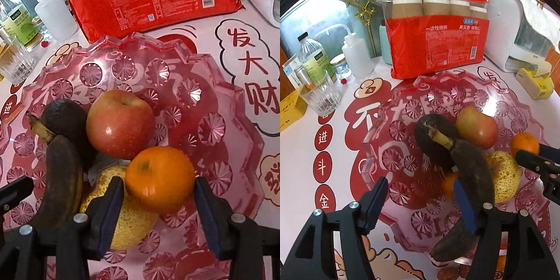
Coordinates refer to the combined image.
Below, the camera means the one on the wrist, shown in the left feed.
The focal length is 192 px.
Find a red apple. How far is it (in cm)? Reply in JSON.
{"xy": [120, 123], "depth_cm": 16.1}
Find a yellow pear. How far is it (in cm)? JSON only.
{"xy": [126, 225], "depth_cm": 12.2}
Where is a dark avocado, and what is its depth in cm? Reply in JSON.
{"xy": [62, 116], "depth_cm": 17.0}
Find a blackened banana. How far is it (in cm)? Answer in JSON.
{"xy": [62, 181], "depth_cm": 13.5}
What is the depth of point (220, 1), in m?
0.260
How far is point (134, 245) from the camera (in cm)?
14.6
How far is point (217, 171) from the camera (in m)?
0.144
